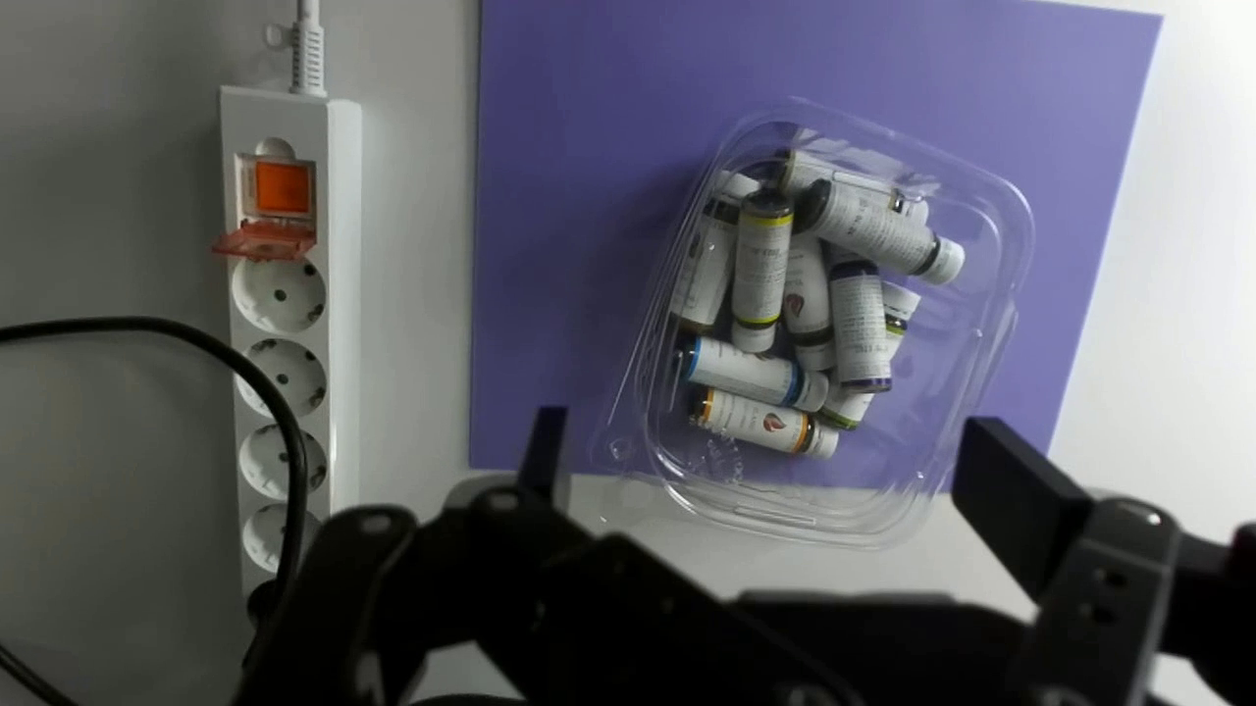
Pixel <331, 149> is 3.4 cm above the table.
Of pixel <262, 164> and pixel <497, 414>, pixel <497, 414> is lower.
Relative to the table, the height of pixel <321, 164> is 3.6 cm.
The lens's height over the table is 36.4 cm.
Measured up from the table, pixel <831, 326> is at 2.6 cm.
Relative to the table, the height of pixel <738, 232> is 3.4 cm.
